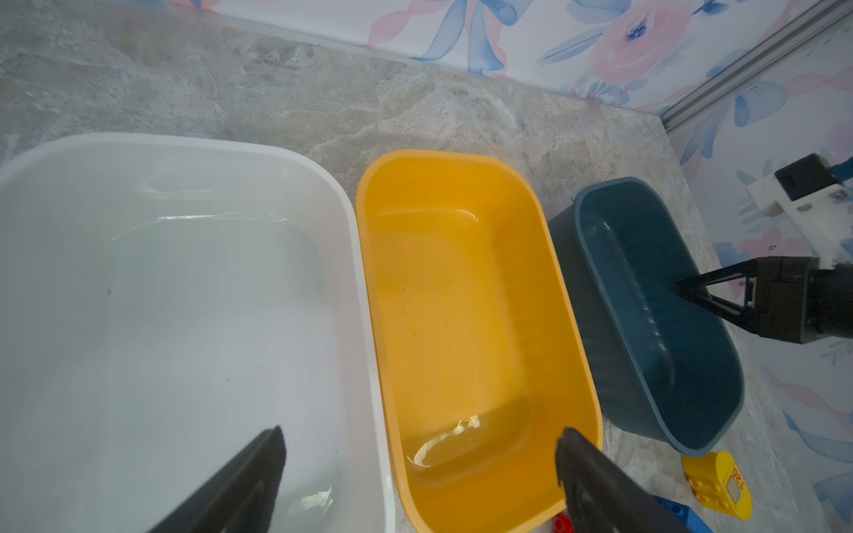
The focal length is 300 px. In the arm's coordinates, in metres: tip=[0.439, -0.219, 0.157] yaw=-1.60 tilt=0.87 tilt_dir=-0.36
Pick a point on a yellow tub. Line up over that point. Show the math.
Yellow tub: pixel (487, 382)
Where the gripper would land: (361, 420)
Offset right in the picture ≈ 0.122 m
Offset up in the picture ≈ 0.021 m
Picture right, in the arm's axes = (cos(yaw), sin(yaw)) = (cos(-1.60), sin(-1.60)) = (-0.029, -1.000)
Picture up, in the arm's axes = (-sin(yaw), cos(yaw)) = (1.000, -0.029)
Move = offset right × picture right + offset up × picture up = 0.122 × (-0.029, -1.000) + 0.021 × (1.000, -0.029) = (0.017, -0.123) m
Target = tip + move = (0.439, -0.219) + (0.017, -0.123) = (0.456, -0.342) m
Length of the move = √(0.017² + (-0.123)²) = 0.124 m
Lined up to begin with (within 0.02 m)? 0.124 ≥ 0.02, so no
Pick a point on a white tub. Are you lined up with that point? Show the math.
White tub: pixel (185, 315)
Where the gripper would land: (361, 420)
Offset right in the picture ≈ -0.109 m
Offset up in the picture ≈ 0.059 m
Picture right, in the arm's axes = (cos(yaw), sin(yaw)) = (cos(-1.60), sin(-1.60)) = (-0.029, -1.000)
Picture up, in the arm's axes = (-sin(yaw), cos(yaw)) = (1.000, -0.029)
Move = offset right × picture right + offset up × picture up = -0.109 × (-0.029, -1.000) + 0.059 × (1.000, -0.029) = (0.062, 0.107) m
Target = tip + move = (0.439, -0.219) + (0.062, 0.107) = (0.501, -0.112) m
Length of the move = √(0.062² + 0.107²) = 0.124 m
Lined up (within 0.02 m)? 0.124 ≥ 0.02, so no
